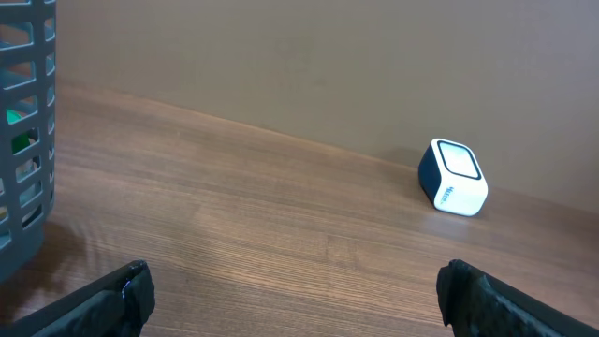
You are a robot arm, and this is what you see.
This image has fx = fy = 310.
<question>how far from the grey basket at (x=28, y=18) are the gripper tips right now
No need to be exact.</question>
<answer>22 cm</answer>
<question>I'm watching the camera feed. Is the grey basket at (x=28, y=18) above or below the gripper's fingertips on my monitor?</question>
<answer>above</answer>
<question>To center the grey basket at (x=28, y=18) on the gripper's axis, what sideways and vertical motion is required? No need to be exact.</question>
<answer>16 cm to the left; 7 cm up</answer>
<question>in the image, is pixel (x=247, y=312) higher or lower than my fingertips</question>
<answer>lower</answer>
